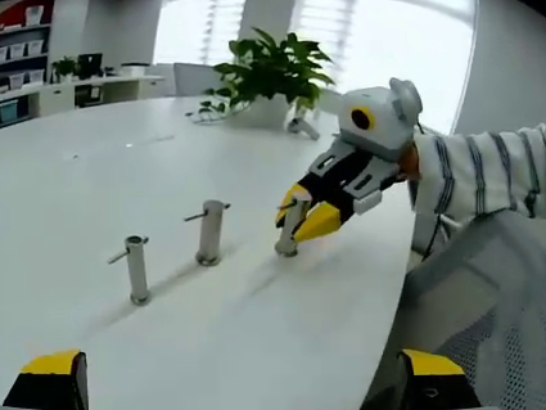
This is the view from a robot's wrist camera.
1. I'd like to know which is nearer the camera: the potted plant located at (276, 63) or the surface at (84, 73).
the potted plant located at (276, 63)
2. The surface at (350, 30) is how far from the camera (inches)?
84.7 inches
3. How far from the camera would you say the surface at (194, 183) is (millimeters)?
422 millimeters
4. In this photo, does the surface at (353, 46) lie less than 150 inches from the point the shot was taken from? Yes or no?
yes
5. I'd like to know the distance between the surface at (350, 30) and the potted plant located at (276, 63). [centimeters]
192.3 centimeters
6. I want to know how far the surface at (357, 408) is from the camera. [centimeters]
16.0 centimeters
